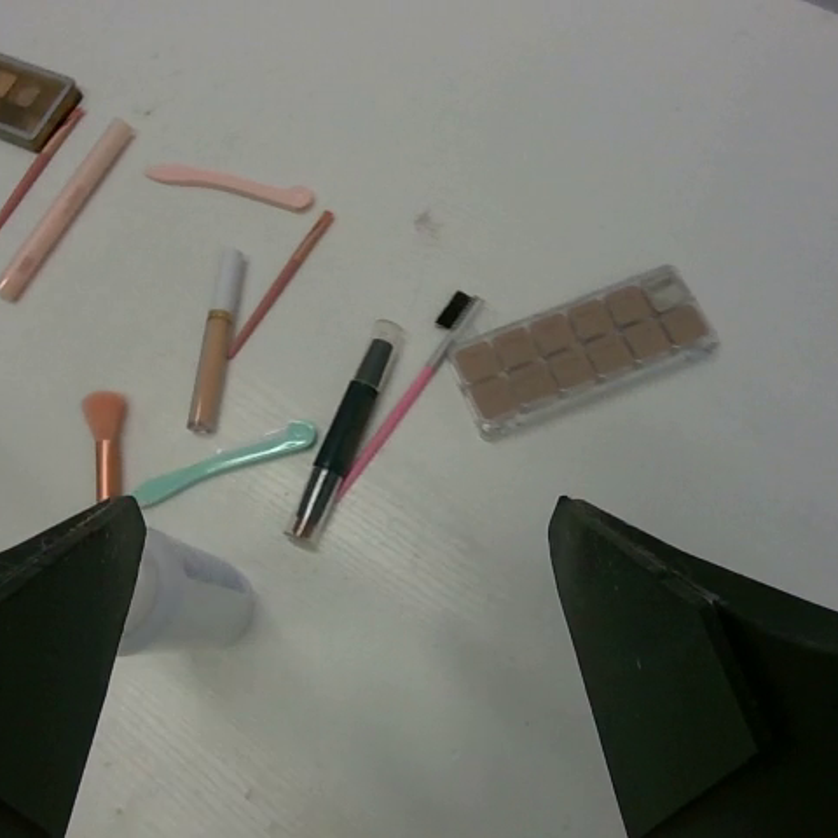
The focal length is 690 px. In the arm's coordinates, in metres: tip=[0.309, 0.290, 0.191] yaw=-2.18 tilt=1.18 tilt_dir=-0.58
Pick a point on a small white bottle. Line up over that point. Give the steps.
Small white bottle: pixel (194, 601)
Where the gripper would land: (375, 587)
Error right in the image ≈ -0.062 m
Error up in the image ≈ -0.012 m
Image right, in the arm's axes = (cos(yaw), sin(yaw)) = (cos(-2.18), sin(-2.18)) = (-0.572, -0.820)
Image up, in the arm's axes = (-sin(yaw), cos(yaw)) = (0.820, -0.572)
Move = error right × image right + error up × image up = -0.062 × (-0.572, -0.820) + (-0.012) × (0.820, -0.572) = (0.026, 0.058) m
Target = tip + move = (0.309, 0.290) + (0.026, 0.058) = (0.335, 0.348) m
Length of the move = √(0.026² + 0.058²) = 0.064 m
Lined up before moving (within 0.02 m)? 0.064 ≥ 0.02, so no
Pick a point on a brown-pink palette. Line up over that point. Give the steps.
Brown-pink palette: pixel (528, 370)
Where the gripper would land: (375, 587)
Error right in the image ≈ 0.078 m
Error up in the image ≈ 0.105 m
Image right, in the arm's axes = (cos(yaw), sin(yaw)) = (cos(-2.18), sin(-2.18)) = (-0.572, -0.820)
Image up, in the arm's axes = (-sin(yaw), cos(yaw)) = (0.820, -0.572)
Move = error right × image right + error up × image up = 0.078 × (-0.572, -0.820) + 0.105 × (0.820, -0.572) = (0.041, -0.124) m
Target = tip + move = (0.309, 0.290) + (0.041, -0.124) = (0.350, 0.166) m
Length of the move = √(0.041² + (-0.124)²) = 0.131 m
Lined up before moving (within 0.02 m)? 0.131 ≥ 0.02, so no
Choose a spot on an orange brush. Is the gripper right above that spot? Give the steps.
Orange brush: pixel (105, 409)
Where the gripper would land: (375, 587)
Error right in the image ≈ -0.141 m
Error up in the image ≈ 0.092 m
Image right, in the arm's axes = (cos(yaw), sin(yaw)) = (cos(-2.18), sin(-2.18)) = (-0.572, -0.820)
Image up, in the arm's axes = (-sin(yaw), cos(yaw)) = (0.820, -0.572)
Move = error right × image right + error up × image up = -0.141 × (-0.572, -0.820) + 0.092 × (0.820, -0.572) = (0.156, 0.063) m
Target = tip + move = (0.309, 0.290) + (0.156, 0.063) = (0.465, 0.353) m
Length of the move = √(0.156² + 0.063²) = 0.168 m
Lined up (within 0.02 m)? 0.168 ≥ 0.02, so no
